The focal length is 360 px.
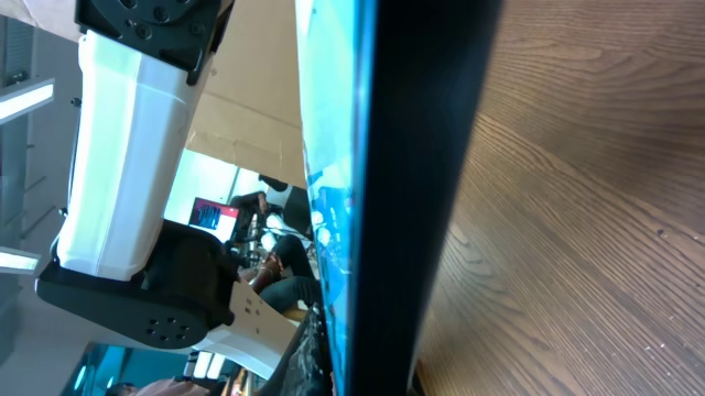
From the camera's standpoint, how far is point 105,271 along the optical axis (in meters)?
0.27

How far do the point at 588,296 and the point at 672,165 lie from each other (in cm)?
13.6

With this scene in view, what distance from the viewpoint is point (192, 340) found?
12.31 inches

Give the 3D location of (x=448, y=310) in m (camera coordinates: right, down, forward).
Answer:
(0.141, 0.161, 0.503)

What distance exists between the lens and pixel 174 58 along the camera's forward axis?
189mm

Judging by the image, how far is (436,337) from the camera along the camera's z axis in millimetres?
511

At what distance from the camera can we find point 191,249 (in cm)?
31.7

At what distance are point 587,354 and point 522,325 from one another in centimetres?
7.4

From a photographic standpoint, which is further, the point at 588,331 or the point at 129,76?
the point at 588,331

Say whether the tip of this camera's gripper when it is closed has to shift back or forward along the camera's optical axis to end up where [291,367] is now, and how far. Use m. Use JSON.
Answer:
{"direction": "back", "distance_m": 0.032}

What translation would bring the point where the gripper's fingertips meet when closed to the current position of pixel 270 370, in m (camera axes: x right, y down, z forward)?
(-0.083, 0.149, 0.282)

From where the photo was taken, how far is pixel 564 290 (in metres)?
0.36

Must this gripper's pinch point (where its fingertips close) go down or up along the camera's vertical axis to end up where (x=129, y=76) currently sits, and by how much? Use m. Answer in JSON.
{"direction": "up", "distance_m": 0.100}

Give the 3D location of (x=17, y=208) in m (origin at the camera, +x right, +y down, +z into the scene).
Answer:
(-3.710, 0.132, 3.954)

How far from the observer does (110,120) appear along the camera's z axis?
0.671ft

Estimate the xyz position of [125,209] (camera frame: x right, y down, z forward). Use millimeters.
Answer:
(-152, 9, 241)

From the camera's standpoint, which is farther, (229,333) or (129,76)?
(229,333)

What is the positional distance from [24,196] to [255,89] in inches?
183.47

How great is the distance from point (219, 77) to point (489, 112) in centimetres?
65.6

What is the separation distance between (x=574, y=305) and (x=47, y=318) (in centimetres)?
558.4

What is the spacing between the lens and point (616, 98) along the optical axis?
14.57 inches

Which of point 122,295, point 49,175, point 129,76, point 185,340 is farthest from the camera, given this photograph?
point 49,175

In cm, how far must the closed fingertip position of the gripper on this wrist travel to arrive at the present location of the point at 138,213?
21.0

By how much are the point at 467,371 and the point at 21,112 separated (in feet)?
15.51

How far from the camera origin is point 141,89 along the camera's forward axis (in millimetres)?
197

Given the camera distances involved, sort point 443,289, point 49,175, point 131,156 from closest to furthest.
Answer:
point 131,156 → point 443,289 → point 49,175

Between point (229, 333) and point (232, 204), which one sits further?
point (232, 204)
